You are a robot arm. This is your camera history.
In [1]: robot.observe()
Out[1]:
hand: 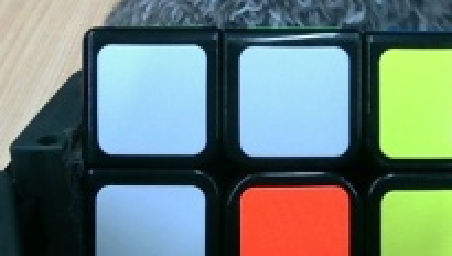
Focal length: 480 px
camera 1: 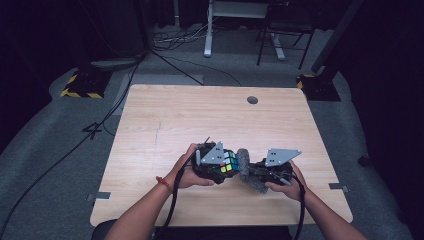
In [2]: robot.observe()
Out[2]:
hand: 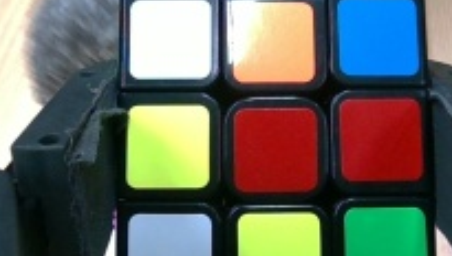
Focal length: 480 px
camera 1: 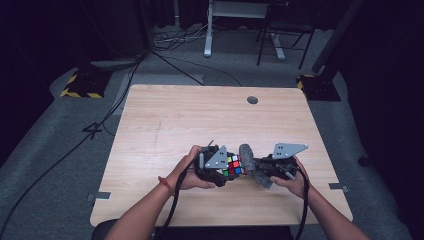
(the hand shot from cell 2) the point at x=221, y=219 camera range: 86mm
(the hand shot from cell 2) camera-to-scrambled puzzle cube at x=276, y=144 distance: 87mm
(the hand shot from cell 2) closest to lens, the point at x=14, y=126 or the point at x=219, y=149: the point at x=219, y=149
